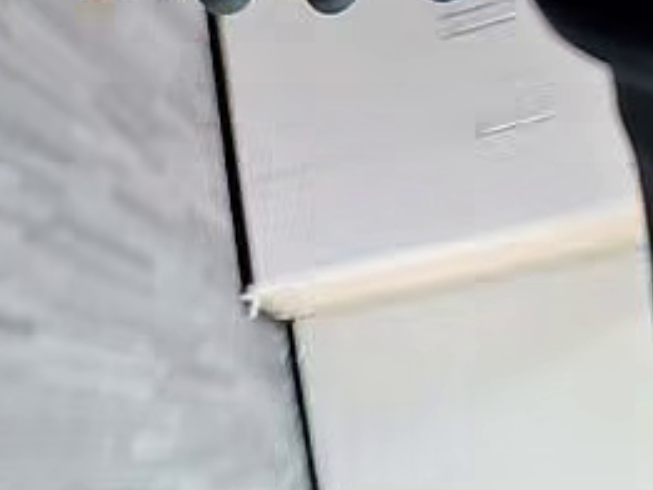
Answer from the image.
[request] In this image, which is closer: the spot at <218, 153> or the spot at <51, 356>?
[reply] the spot at <51, 356>
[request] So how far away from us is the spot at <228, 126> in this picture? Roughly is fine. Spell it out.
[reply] seven feet
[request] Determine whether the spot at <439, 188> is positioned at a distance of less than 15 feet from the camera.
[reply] yes
